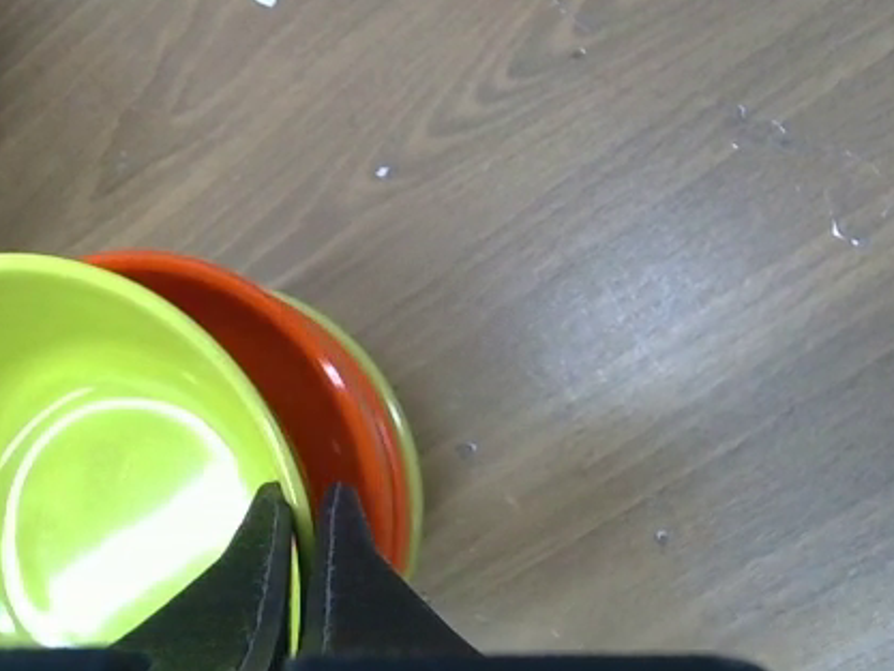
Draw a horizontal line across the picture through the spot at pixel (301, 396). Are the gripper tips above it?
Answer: no
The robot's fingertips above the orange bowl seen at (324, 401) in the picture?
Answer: no
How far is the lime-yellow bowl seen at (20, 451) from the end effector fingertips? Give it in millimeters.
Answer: 75
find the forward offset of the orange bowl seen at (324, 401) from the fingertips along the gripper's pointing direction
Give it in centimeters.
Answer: 2.7
